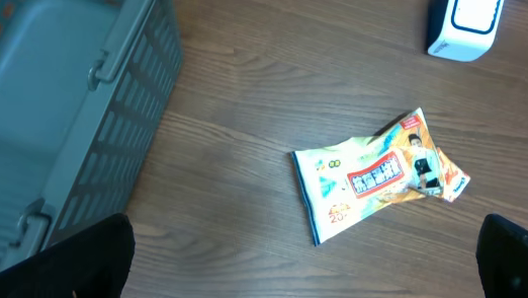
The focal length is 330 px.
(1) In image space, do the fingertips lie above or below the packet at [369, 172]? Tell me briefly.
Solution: In the photo, the fingertips are below the packet at [369, 172].
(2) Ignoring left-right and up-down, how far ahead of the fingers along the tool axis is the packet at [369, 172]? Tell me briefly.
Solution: 317mm more.
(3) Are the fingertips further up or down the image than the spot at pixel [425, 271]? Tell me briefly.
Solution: The fingertips are further up in the image.
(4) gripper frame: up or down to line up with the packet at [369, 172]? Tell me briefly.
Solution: The gripper should go down.
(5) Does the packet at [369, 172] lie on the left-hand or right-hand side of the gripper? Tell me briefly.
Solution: Right, no doubt.
